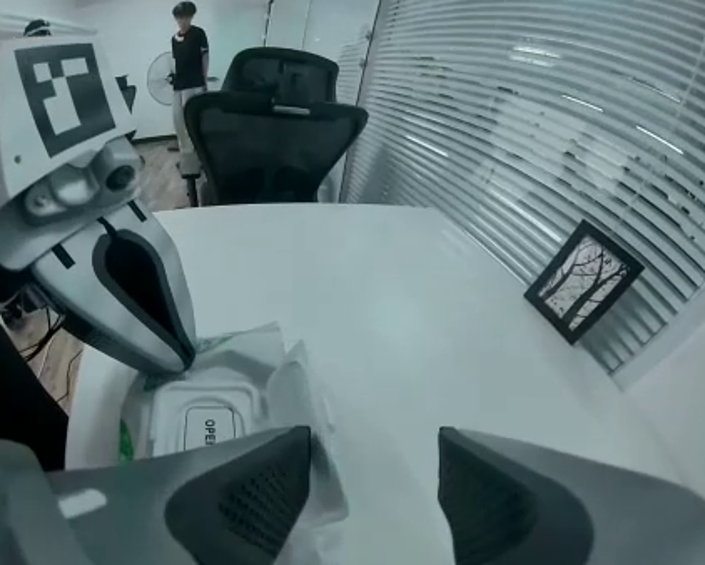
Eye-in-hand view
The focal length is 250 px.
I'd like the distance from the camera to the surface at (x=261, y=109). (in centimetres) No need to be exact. 60 centimetres
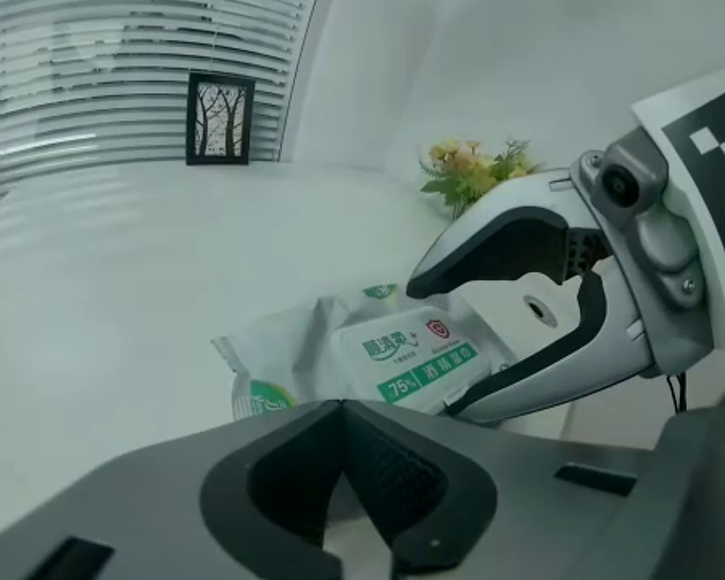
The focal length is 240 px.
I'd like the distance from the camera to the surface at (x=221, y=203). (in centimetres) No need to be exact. 28 centimetres
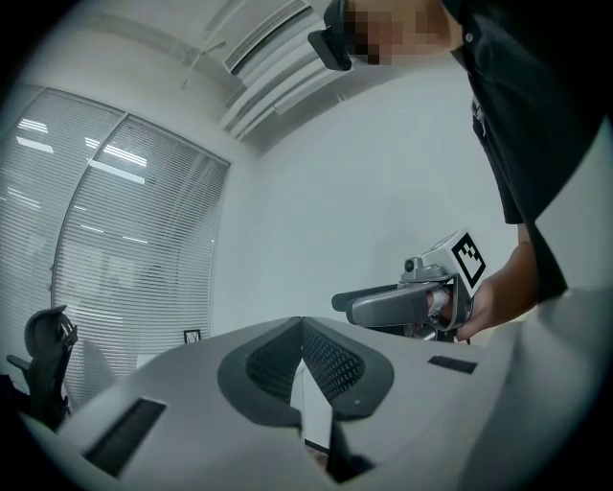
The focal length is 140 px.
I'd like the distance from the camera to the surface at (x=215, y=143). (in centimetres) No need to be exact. 117 centimetres
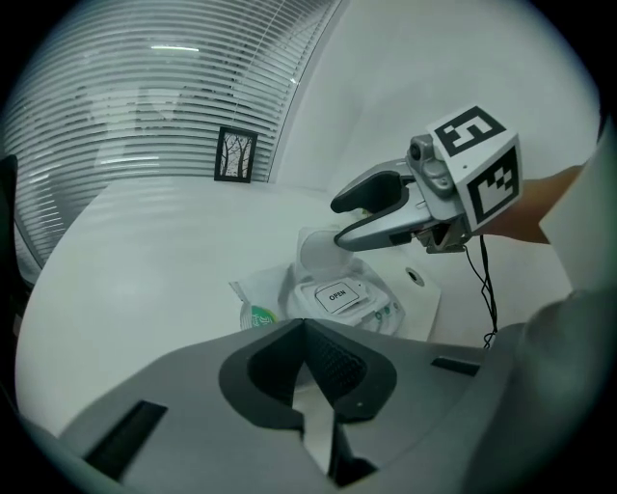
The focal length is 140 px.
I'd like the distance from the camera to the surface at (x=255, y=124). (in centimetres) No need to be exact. 37 centimetres
